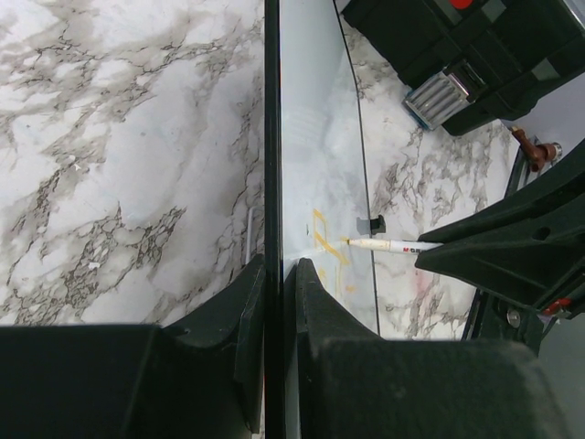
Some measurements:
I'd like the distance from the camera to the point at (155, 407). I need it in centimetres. ~4.0 centimetres
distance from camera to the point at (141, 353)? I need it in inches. ~1.4 inches
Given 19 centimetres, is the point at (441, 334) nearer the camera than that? no
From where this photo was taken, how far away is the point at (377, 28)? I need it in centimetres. ~52.1 centimetres
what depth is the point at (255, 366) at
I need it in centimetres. ~10.2 centimetres
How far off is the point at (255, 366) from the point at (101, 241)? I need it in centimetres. ~24.7 centimetres
